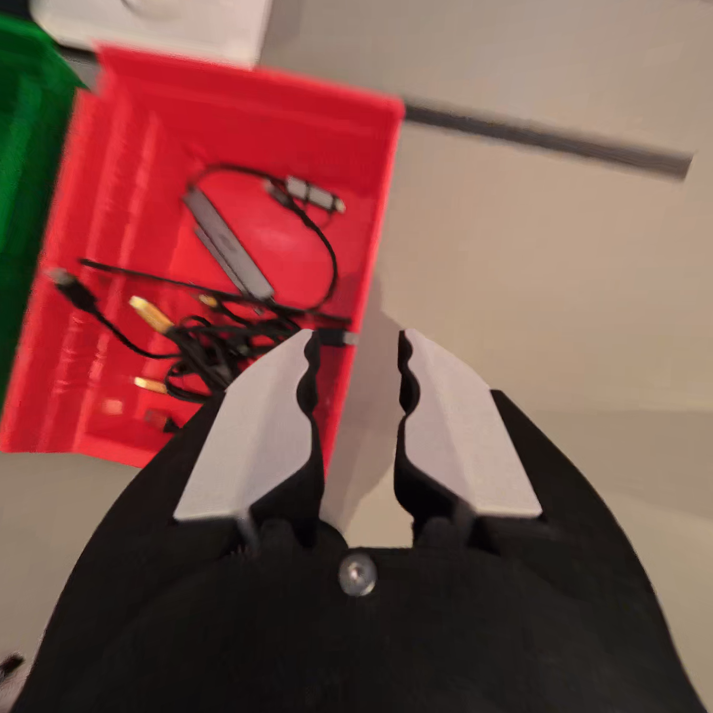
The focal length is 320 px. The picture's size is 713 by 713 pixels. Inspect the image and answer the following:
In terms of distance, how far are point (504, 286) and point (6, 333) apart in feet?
1.342

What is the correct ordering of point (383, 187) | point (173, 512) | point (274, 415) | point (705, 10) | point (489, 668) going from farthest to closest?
point (705, 10) → point (383, 187) → point (274, 415) → point (173, 512) → point (489, 668)

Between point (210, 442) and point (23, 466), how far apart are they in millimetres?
383

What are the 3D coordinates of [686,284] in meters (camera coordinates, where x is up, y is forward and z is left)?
(0.069, 0.294, -0.314)

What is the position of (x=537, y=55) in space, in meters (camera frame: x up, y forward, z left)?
(0.295, 0.302, -0.178)

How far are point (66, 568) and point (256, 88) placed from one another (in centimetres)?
44.9

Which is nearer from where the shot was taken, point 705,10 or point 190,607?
point 190,607

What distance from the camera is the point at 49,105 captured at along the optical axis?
228 mm

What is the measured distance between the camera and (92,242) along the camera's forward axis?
0.237 m

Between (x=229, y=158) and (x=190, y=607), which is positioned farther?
(x=229, y=158)

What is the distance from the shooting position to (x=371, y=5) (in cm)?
30.9

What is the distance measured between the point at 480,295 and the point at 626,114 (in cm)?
22.6

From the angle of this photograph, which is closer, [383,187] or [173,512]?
[173,512]

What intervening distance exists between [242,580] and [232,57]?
43.3 centimetres

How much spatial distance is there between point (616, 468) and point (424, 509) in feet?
1.068

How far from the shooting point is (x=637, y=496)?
29.2cm

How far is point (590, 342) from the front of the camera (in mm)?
297

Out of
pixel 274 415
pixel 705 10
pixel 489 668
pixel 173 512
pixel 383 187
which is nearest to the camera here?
pixel 489 668

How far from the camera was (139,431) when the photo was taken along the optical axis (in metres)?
0.294

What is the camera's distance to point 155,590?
0.053 m

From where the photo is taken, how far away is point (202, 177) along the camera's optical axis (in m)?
0.314

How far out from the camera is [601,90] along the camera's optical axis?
0.299 meters

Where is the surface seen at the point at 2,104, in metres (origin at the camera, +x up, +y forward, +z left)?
(0.241, 0.307, 0.336)
